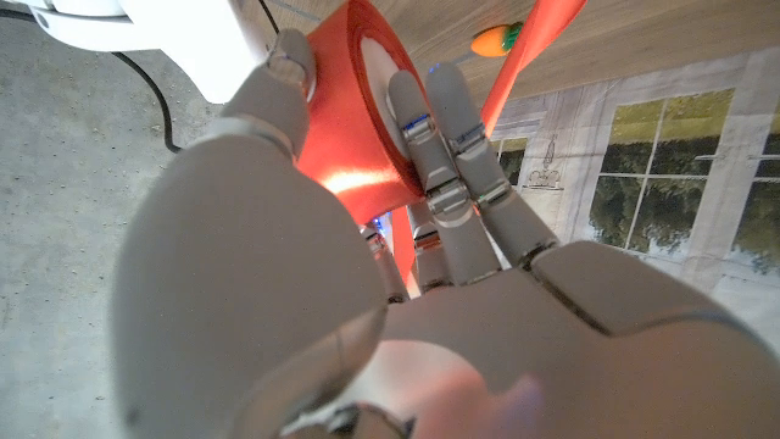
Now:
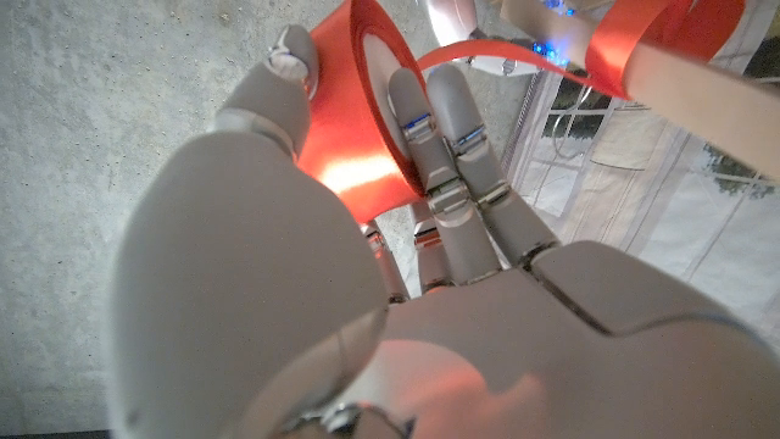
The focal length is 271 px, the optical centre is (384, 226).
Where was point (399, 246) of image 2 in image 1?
hidden
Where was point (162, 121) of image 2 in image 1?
[81, 238]
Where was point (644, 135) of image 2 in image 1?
[547, 210]
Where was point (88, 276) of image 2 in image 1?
out of view
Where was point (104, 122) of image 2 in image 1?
[0, 250]
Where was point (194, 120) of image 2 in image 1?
[121, 231]
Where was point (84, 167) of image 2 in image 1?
out of view
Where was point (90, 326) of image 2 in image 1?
out of view
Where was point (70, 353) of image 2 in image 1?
out of view
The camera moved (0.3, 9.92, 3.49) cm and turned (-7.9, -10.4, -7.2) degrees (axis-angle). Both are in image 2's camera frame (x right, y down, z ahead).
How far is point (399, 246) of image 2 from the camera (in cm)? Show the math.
In image 1: hidden, so can't triangulate
Depth by eye ~ 99.0 cm
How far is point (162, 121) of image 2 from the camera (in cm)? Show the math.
In image 1: (81, 238)
Lens distortion: small, but non-square pixels can throw off triangulation
Depth by eye ~ 69.5 cm
